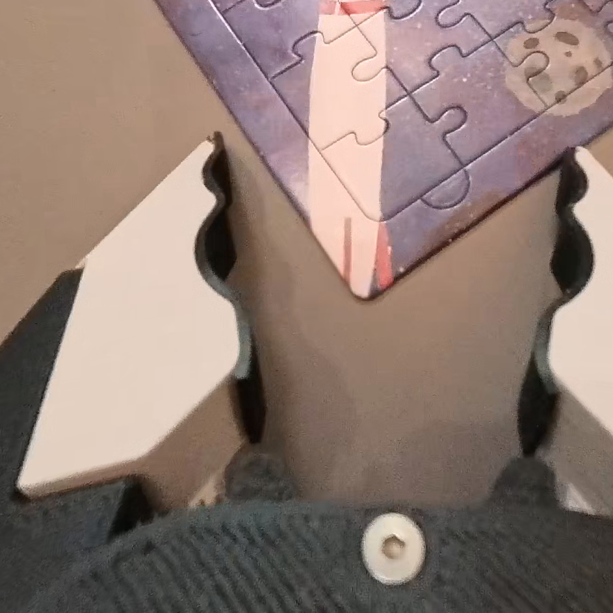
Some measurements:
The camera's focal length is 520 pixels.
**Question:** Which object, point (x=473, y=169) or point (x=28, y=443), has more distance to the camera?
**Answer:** My answer is point (x=473, y=169).

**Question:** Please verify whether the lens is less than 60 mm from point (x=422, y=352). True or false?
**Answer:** false

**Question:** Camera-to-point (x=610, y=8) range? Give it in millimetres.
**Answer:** 132 mm or so.

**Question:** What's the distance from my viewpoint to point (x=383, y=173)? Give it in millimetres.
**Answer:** I'd estimate 143 mm.

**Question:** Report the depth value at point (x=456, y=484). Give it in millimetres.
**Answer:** Approximately 140 mm.

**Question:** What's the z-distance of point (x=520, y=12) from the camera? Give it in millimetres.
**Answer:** Close to 136 mm.

